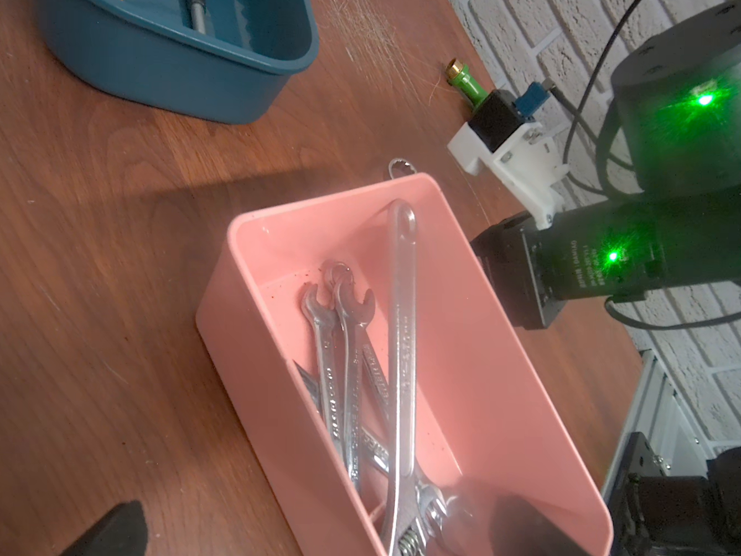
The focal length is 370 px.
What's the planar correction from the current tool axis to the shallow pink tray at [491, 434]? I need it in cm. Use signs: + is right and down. 11.4, 10.9
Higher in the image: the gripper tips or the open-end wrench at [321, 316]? the open-end wrench at [321, 316]
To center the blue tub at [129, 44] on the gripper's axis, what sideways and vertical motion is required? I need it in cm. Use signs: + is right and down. -10.0, -10.9
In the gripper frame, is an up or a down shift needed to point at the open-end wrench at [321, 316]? down
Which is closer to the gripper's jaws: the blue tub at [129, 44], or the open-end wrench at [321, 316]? open-end wrench
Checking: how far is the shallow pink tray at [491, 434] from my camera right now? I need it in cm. 25.6
